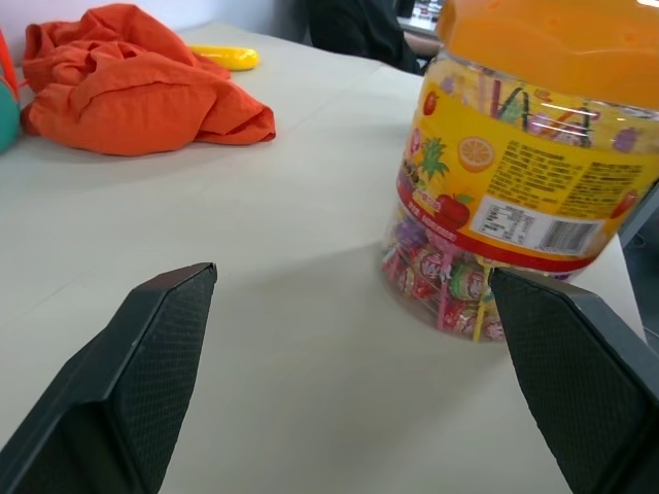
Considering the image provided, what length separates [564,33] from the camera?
157 millimetres

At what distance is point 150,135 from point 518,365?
0.37 metres

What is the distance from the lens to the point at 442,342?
0.828 feet

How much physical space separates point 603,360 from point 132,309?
0.252 feet

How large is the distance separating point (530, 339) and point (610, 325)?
0.02m

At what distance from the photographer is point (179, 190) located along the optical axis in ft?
1.12

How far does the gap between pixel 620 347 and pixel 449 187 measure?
15.1 centimetres

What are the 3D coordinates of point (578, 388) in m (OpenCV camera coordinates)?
(0.042, 0.023, 0.067)

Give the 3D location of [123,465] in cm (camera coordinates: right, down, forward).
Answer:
(-3.1, 3.3, 6.0)

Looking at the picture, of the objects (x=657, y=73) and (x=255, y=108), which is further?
(x=255, y=108)

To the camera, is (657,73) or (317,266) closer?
(657,73)

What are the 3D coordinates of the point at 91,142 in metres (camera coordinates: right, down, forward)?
(-0.212, -0.096, 0.363)

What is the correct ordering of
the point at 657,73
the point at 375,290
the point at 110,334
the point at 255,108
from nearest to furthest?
1. the point at 110,334
2. the point at 657,73
3. the point at 375,290
4. the point at 255,108

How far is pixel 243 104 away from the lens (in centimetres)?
39.9

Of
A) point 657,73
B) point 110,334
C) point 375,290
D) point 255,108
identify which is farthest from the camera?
point 255,108

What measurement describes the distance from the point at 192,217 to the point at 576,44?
0.864 ft

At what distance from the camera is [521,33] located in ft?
0.54

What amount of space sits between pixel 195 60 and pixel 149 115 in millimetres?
207

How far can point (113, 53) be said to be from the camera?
0.44m

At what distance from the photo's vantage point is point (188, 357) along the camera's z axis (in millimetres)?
82

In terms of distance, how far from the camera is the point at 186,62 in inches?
20.41

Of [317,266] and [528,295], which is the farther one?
[317,266]

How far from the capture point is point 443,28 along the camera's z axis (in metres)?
0.21
